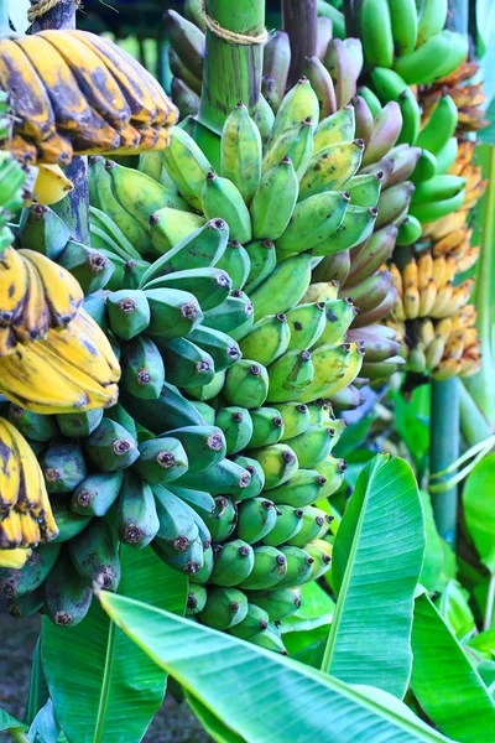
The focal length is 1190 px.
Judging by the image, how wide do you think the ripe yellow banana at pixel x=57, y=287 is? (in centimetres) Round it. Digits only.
3
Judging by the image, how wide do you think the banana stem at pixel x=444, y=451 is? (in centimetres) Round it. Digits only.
6
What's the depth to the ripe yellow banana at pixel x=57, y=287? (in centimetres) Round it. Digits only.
106
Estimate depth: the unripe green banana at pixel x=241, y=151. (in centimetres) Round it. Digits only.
148
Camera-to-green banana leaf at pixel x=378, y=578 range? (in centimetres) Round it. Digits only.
144
